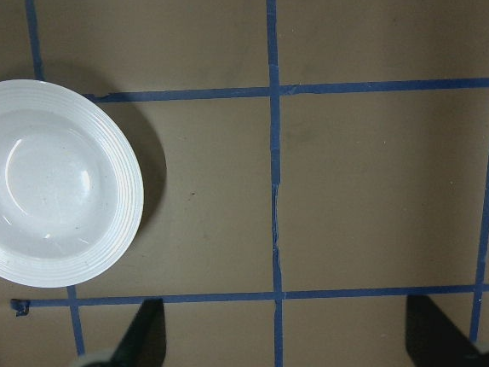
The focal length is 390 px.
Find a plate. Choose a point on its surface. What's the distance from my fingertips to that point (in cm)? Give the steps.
Where the fingertips would meet: at (283, 307), depth: about 16.0 cm
Plate: at (50, 183), depth: about 43.2 cm
Forward = object depth - fingertip depth = 43.2 - 16.0 = 27.2 cm
Right of the fingertips: about -23.7 cm
Down from the fingertips: about -3.3 cm
Straight-line distance = sqrt(forward^2 + right^2 + down^2) = sqrt(27.2^2 + (-23.7)^2 + (-3.3)^2) = 36.2 cm
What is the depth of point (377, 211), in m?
0.45
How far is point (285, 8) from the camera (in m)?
0.40
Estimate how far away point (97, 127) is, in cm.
39.2
